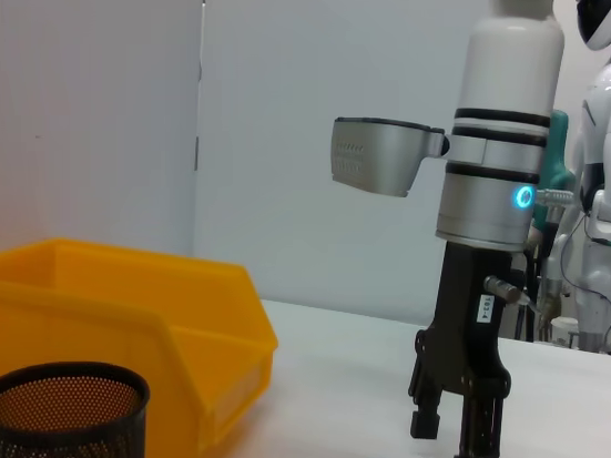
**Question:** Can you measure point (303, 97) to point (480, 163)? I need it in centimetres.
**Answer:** 45.0

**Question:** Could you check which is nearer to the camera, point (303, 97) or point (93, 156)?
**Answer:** point (93, 156)

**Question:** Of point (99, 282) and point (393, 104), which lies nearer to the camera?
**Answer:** point (99, 282)

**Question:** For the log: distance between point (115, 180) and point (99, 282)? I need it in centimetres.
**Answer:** 15.5

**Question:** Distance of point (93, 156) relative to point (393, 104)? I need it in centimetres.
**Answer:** 35.5

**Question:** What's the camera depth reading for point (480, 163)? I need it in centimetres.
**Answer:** 41.7

